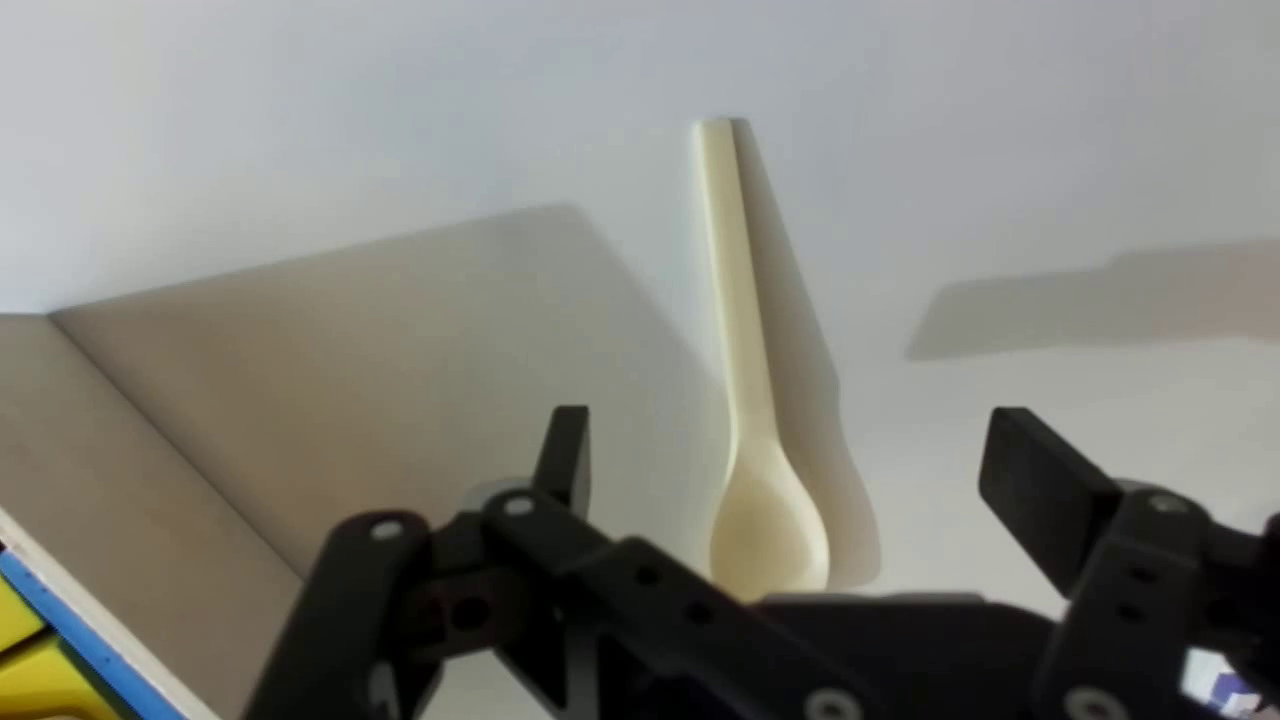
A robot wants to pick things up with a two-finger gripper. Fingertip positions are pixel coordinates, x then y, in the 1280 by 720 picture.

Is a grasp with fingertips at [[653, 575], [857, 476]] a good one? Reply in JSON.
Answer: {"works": true}

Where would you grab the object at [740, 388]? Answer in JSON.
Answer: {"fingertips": [[678, 447], [808, 408]]}

